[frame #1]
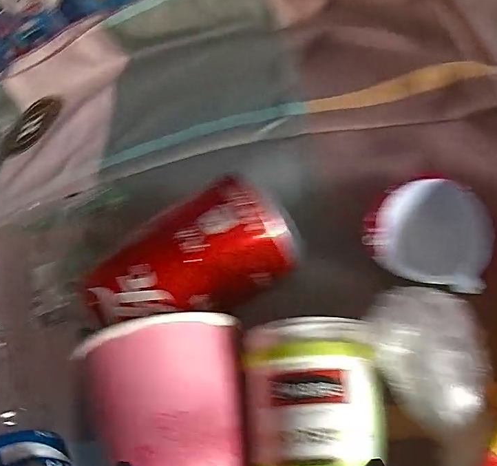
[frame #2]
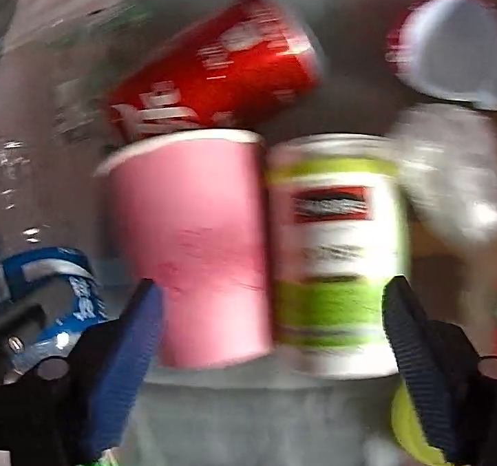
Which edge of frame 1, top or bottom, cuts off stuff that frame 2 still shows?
bottom
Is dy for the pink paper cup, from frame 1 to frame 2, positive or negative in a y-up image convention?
positive
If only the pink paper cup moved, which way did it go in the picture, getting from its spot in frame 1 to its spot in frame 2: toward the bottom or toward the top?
toward the top
